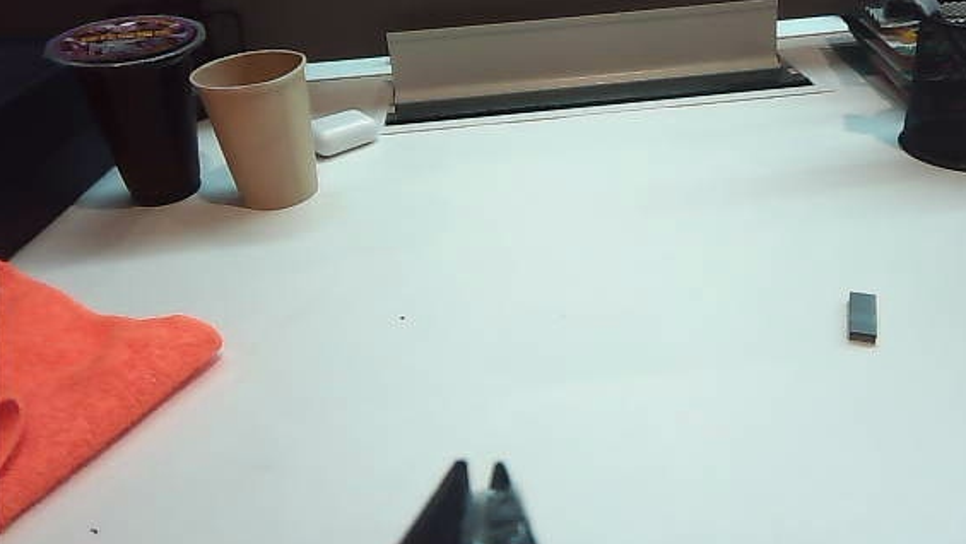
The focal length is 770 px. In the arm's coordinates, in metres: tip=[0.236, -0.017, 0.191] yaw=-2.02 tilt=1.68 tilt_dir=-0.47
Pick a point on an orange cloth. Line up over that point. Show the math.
Orange cloth: at (81, 373)
Where the gripper would land: below the image
Error right in the image ~ -0.231 m
Error up in the image ~ 0.234 m
Image right, in the arm's axes = (cos(yaw), sin(yaw)) = (cos(-2.02), sin(-2.02)) = (-0.434, -0.901)
Image up, in the arm's axes = (-sin(yaw), cos(yaw)) = (0.901, -0.434)
Move = error right * image right + error up * image up = -0.231 * (-0.434, -0.901) + 0.234 * (0.901, -0.434) = (0.311, 0.107) m
New position = tip + move = (0.236, -0.017) + (0.311, 0.107) = (0.547, 0.090) m
Distance to move = sqrt(0.311**2 + 0.107**2) = 0.329 m
Already lined up (within 0.02 m)? 0.329 >= 0.02, so no
